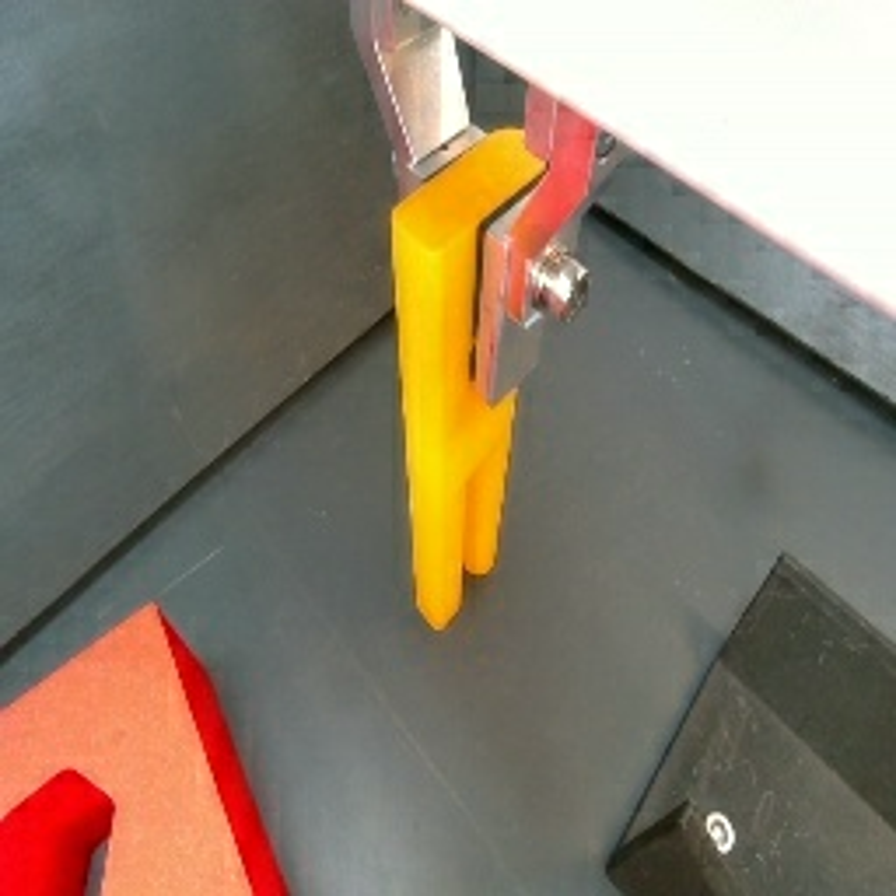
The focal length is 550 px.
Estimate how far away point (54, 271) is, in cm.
22.5
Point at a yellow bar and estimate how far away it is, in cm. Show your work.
Pixel: (460, 446)
Edges: (420, 612), (471, 153)
Apparent size = sqrt((471 - 420)^2 + (612 - 153)^2) = 462 px
True size ≈ 14.5 cm
Distance = focal length * true size / apparent size = 550 * 14.5 / 462 = 17.3 cm
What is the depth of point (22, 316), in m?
0.221
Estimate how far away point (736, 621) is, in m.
0.232
